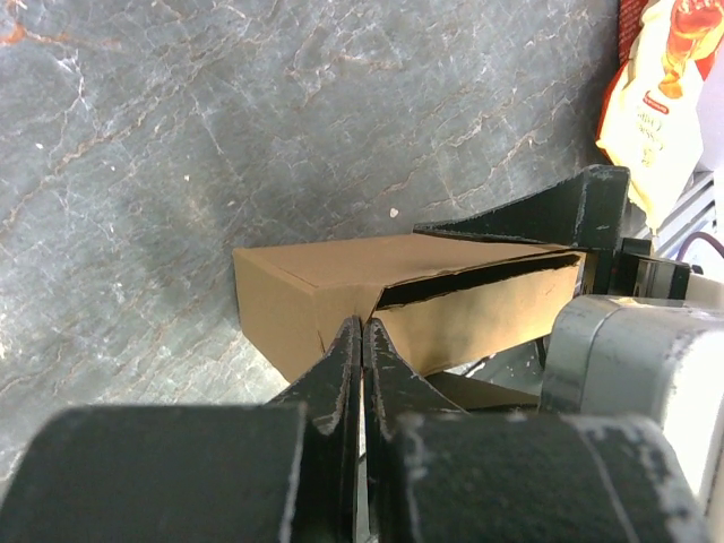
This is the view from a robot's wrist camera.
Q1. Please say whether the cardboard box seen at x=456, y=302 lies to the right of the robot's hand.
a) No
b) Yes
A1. b) Yes

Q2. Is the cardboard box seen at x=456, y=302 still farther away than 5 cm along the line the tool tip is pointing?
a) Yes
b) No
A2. b) No

